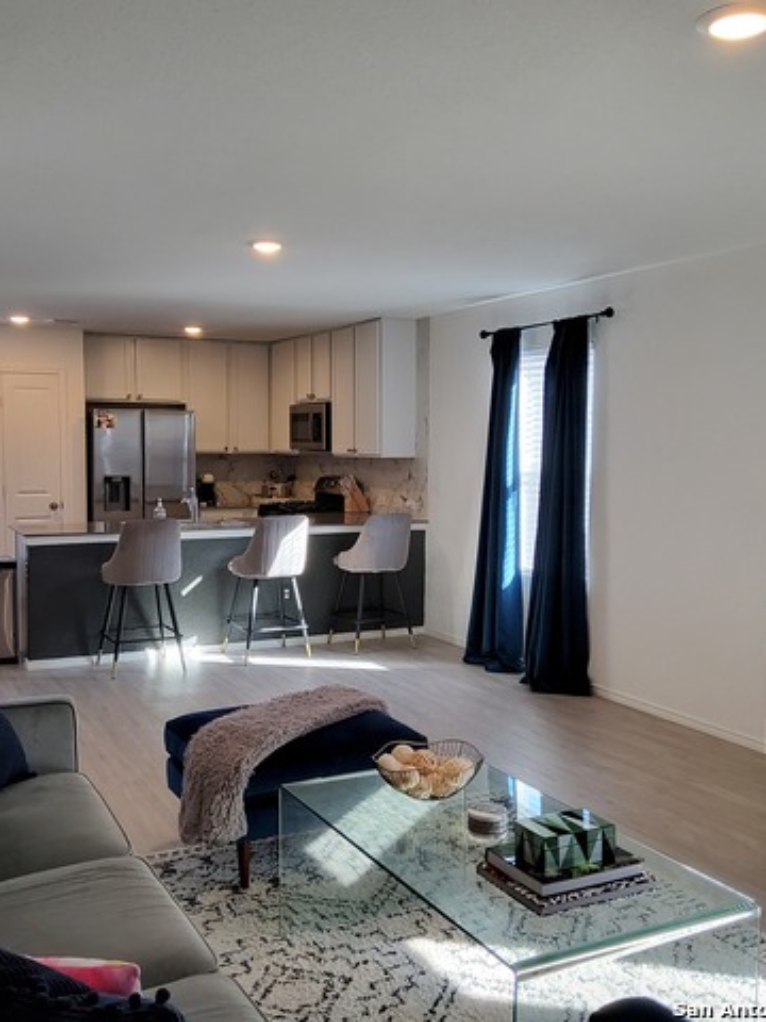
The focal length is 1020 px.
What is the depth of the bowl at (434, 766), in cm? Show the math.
Edges: (376, 767), (483, 763)
Real size ≈ 31.9 cm
Size in pixels = sqrt((483 - 376)^2 + (767 - 763)^2) = 107 px
Distance = focal length * real size / size in pixels = 1020 * 31.9 / 107 = 304.1 cm
